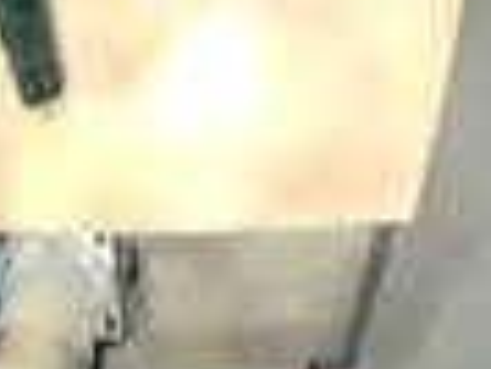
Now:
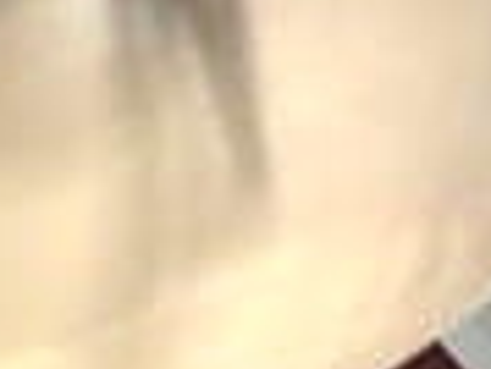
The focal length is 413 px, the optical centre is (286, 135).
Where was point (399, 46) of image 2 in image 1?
[255, 83]
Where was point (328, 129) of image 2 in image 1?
[229, 96]
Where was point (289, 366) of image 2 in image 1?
[195, 181]
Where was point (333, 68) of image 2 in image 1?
[234, 81]
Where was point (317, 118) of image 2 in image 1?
[227, 92]
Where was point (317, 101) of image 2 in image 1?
[228, 88]
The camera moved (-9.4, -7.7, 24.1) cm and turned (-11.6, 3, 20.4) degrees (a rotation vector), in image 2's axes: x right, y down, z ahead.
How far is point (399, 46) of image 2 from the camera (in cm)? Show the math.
Same point in image 1: (255, 83)
Lens distortion: small
Corrected for the turn = (255, 83) rotated by (11.6, -3, -20.4) degrees = (199, 15)
Shift in x = 199 − 399 = -200 px
Pixels from centre = 199 − 286 = -87 px
Depth = (focal length × move right − pixels from centre × move ahead) ÷ shift = (413 × (-9.4) − (-87) × 24.1) ÷ (-200) = (-3882.2 − (-2096.7)) ÷ (-200) = -1785.5 ÷ (-200) = 8.9 cm
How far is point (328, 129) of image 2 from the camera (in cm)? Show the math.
Same point in image 1: (229, 96)
Lens distortion: small
Corrected for the turn = (229, 96) rotated by (11.6, -3, -20.4) degrees = (179, 38)
Shift in x = 179 − 328 = -149 px
Pixels from centre = 179 − 286 = -107 px
Depth = (focal length × move right − pixels from centre × move ahead) ÷ shift = (413 × (-9.4) − (-107) × 24.1) ÷ (-149) = (-3882.2 − (-2578.7)) ÷ (-149) = -1303.5 ÷ (-149) = 8.7 cm
